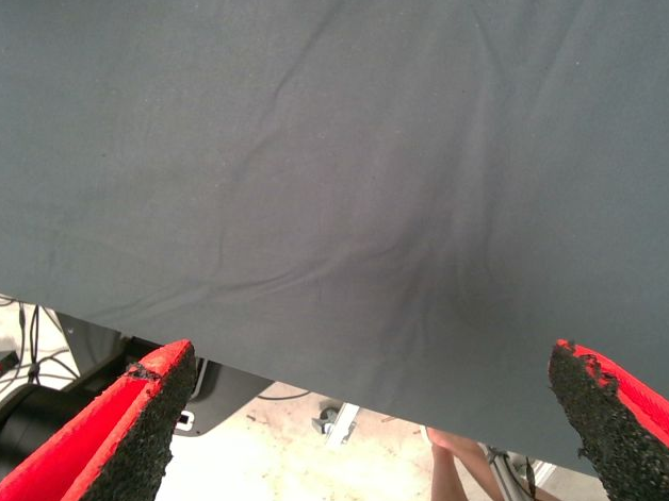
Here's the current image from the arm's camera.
Measured from the camera, is pixel (381, 201) farther than pixel (78, 344)?
[A] Yes [B] No

B

What's the depth to pixel (23, 151)?
[A] 10.9 inches [B] 6.8 inches

A

Range to pixel (484, 204)?
[A] 11.2 inches [B] 5.9 inches [C] 1.6 inches [D] 3.1 inches

A

What's the camera's distance to pixel (41, 290)?
[A] 12.1 inches [B] 24.8 inches

A

From this vantage point, how far off is pixel (190, 324)?
[A] 7.6 inches [B] 12.4 inches [C] 20.4 inches

B

